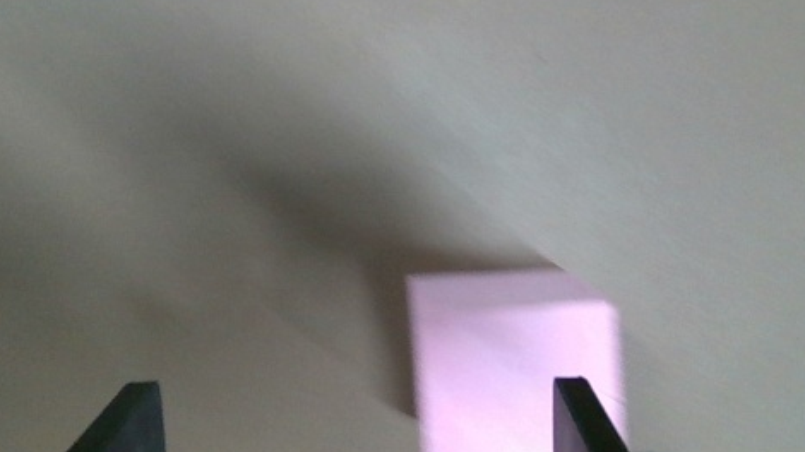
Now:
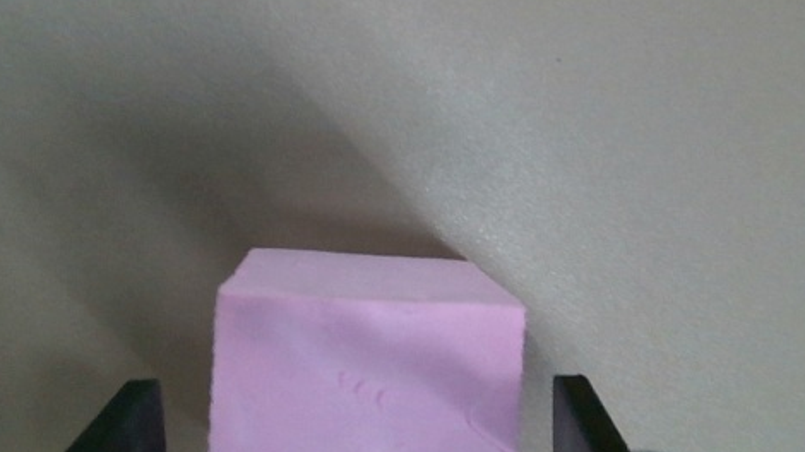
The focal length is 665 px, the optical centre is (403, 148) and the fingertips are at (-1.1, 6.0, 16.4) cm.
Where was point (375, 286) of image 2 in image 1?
[508, 296]
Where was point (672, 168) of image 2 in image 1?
[706, 184]
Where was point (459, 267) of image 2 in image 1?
[559, 276]
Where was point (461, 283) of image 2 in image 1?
[563, 287]
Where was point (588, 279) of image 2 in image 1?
[653, 273]
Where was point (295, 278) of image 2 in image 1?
[456, 296]
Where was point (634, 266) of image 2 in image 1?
[686, 260]
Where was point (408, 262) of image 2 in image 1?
[523, 276]
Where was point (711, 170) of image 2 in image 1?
[737, 183]
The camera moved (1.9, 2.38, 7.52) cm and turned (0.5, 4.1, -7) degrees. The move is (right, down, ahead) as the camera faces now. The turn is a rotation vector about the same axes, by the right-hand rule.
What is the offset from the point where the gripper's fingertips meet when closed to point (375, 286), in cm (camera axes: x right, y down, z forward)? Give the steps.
In image 1: (508, 296)
Lens distortion: small
With the camera's turn undone = (508, 296) rotated by (-0.5, -4.1, 7) degrees = (441, 310)
Disparity in x = 441 − 375 = 66 px
Pixels from centre = 441 − 403 = 38 px
Depth = (focal length × move right − pixels from centre × move ahead) / disparity = (665 × 1.9 − 38 × 7.52) / 66 = (1263.5 − 285.76) / 66 = 977.74 / 66 = 14.8 cm
Right of the camera = (x − centre x) × depth / focal length = (375 − 403) × 14.8 / 665 = -0.6 cm
Down from the camera = (y − centre y) × depth / focal length = (286 − 148) × 14.8 / 665 = 3.1 cm
From the fingertips = (right, down, depth) − fingertips = (-0.6, 3.1, 14.8) − (-1.1, 6.0, 16.4) = (0.5, -2.9, -1.6) cm
Between the fingers? no
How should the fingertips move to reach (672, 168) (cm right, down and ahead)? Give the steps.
In image 1: (706, 184)
Lens distortion: small
With the camera's turn undone = (706, 184) rotated by (-0.5, -4.1, 7) degrees = (644, 221)
Disparity in y = 221 − 168 = 53 px
Pixels from centre = 221 − 148 = 73 px
Depth = (focal length × move down − pixels from centre × move ahead) / disparity = (665 × 2.38 − 73 × 7.52) / 53 = (1582.7 − 548.96) / 53 = 1033.74 / 53 = 19.5 cm
Right of the camera = (x − centre x) × depth / focal length = (672 − 403) × 19.5 / 665 = 7.9 cm
Down from the camera = (y − centre y) × depth / focal length = (168 − 148) × 19.5 / 665 = 0.6 cm
From the fingertips = (right, down, depth) − fingertips = (7.9, 0.6, 19.5) − (-1.1, 6.0, 16.4) = (9.0, -5.4, 3.1) cm
Between the fingers? no
